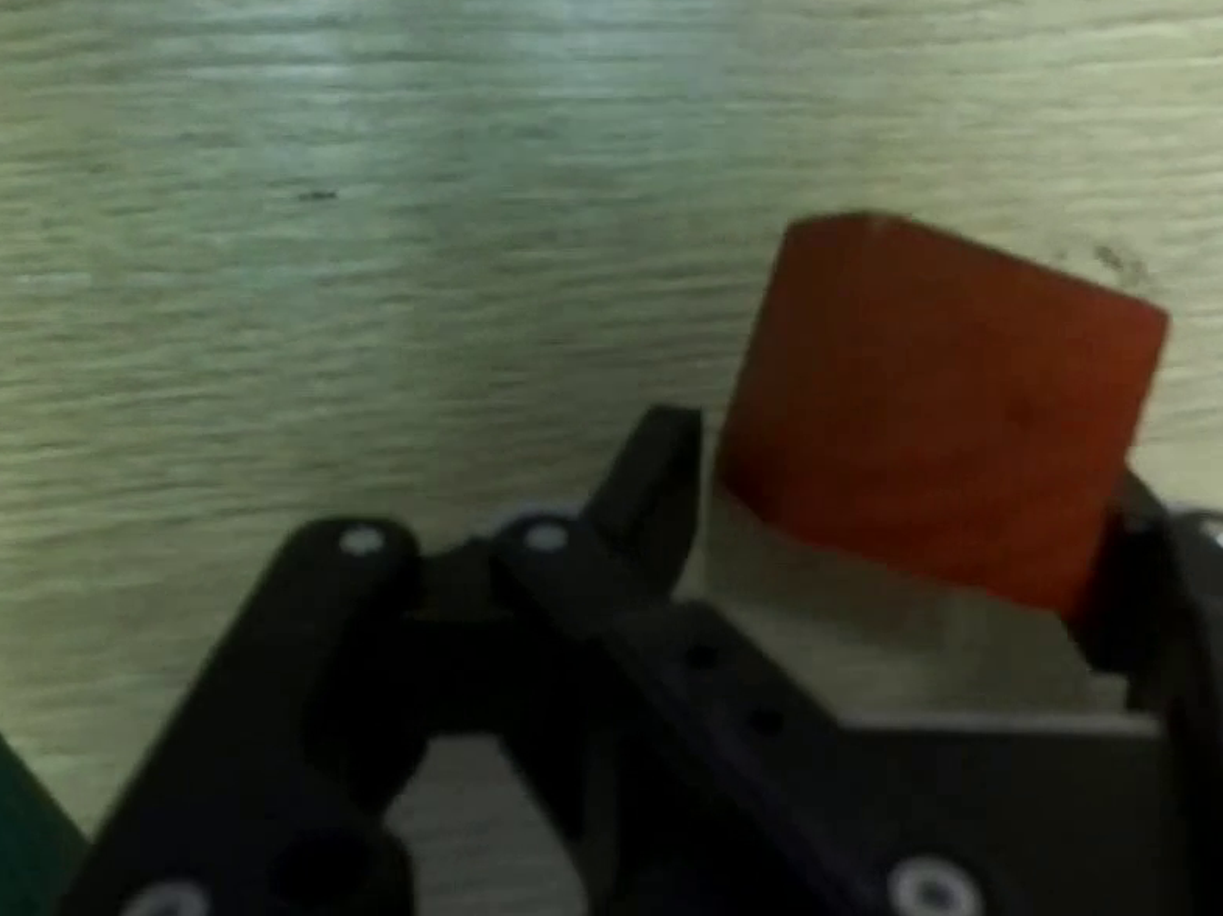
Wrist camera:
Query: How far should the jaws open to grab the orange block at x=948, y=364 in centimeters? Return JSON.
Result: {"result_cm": 4.9}
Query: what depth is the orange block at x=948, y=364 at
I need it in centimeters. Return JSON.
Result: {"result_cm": 13.9}
